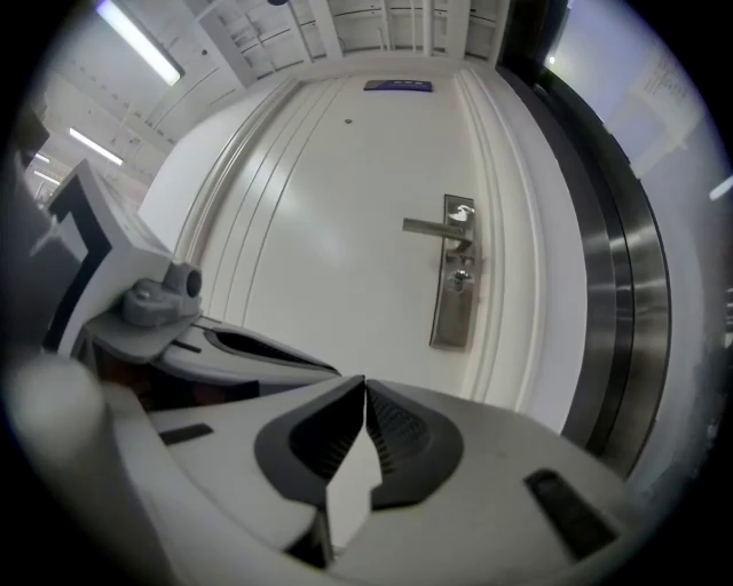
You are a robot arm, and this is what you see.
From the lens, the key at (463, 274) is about 30.8 cm away.
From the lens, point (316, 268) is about 36.6 cm away.
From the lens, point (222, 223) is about 44.4 cm away.
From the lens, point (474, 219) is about 32.5 cm away.
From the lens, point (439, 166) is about 36.7 cm away.
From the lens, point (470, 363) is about 28.2 cm away.
